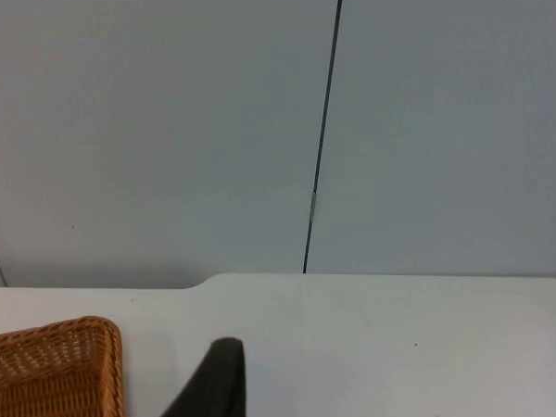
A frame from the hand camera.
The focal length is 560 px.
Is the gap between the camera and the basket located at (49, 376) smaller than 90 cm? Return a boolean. true
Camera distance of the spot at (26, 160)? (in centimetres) 61.5 cm
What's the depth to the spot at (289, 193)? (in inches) 25.9 in
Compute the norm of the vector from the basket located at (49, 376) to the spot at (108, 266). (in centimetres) 17.2 cm
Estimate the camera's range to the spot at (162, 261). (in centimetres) 73.5 cm
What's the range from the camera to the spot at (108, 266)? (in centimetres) 73.7 cm
